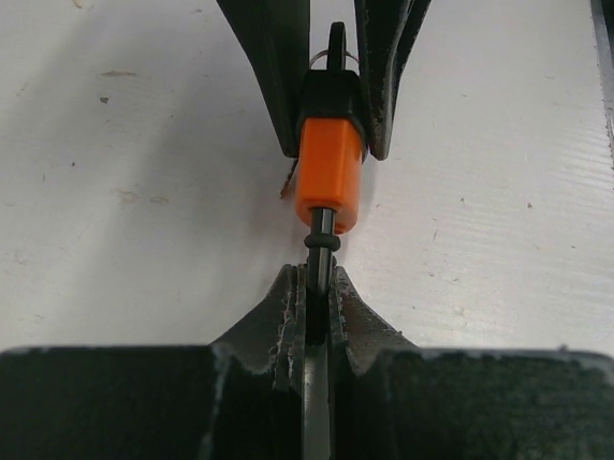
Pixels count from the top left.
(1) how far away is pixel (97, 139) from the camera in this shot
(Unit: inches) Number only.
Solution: 7.0
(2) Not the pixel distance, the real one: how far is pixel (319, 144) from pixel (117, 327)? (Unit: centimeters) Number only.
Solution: 9.1
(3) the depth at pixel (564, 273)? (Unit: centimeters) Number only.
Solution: 16.1
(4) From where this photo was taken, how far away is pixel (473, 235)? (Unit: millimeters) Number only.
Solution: 167
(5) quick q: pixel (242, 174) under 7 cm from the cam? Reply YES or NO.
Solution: NO
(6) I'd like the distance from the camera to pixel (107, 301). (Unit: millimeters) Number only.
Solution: 147
